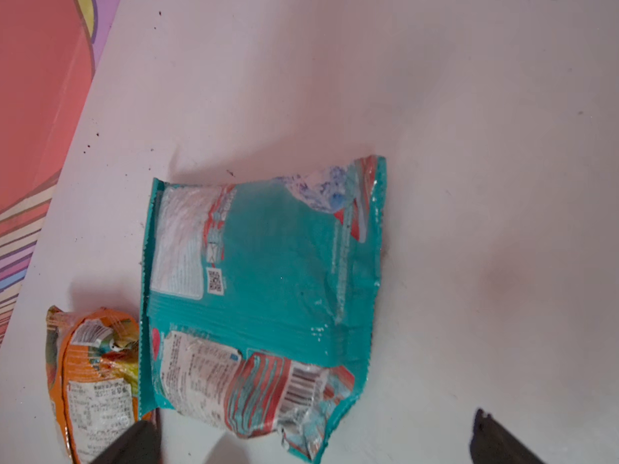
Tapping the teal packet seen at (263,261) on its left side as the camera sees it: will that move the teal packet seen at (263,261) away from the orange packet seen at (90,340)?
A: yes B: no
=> A
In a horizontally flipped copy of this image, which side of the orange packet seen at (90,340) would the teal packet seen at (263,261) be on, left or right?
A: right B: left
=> B
